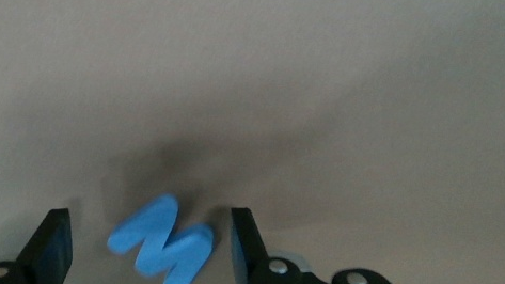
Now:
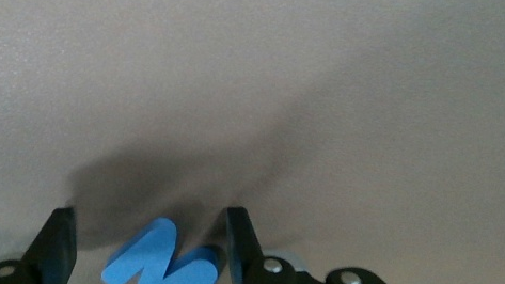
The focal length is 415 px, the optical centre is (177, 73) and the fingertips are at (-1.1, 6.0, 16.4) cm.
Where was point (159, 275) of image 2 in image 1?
[159, 246]
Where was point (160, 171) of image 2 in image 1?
[168, 153]
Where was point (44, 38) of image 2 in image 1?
[69, 28]
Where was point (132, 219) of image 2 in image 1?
[138, 193]
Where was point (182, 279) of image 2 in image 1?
[179, 250]
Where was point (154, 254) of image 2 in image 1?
[156, 228]
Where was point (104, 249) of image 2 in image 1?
[110, 219]
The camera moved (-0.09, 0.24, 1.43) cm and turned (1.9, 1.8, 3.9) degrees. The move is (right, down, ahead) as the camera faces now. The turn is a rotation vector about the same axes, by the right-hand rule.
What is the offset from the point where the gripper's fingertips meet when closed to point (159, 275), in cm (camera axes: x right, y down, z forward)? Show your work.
Same point in image 1: (159, 246)
Lens distortion: small, but the point shifts too little to triangulate reliably
Estimated depth ≈ 15.1 cm
Right of the camera = (x - centre x) * depth / focal length = (159 - 177) * 15.1 / 415 = -0.7 cm
Down from the camera = (y - centre y) * depth / focal length = (275 - 73) * 15.1 / 415 = 7.3 cm
From the fingertips = (right, down, depth) - fingertips = (-0.7, 7.3, 15.1) - (-1.1, 6.0, 16.4) = (0.4, 1.3, -1.3) cm
Would the fingertips close on that exact spot? maybe
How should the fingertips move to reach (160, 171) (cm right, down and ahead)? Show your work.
Same point in image 1: (168, 153)
Lens distortion: small
With the camera's turn undone = (168, 153) rotated by (-1.9, -1.8, -3.9) degrees = (161, 168)
Shift in y = 168 - 171 = -3 px, too small to triangulate
Estimated depth ≈ 15.2 cm
Right of the camera = (x - centre x) * depth / focal length = (160 - 177) * 15.2 / 415 = -0.6 cm
Down from the camera = (y - centre y) * depth / focal length = (171 - 73) * 15.2 / 415 = 3.6 cm
From the fingertips = (right, down, depth) - fingertips = (-0.6, 3.6, 15.2) - (-1.1, 6.0, 16.4) = (0.5, -2.4, -1.2) cm
Would the fingertips close on that exact spot? no
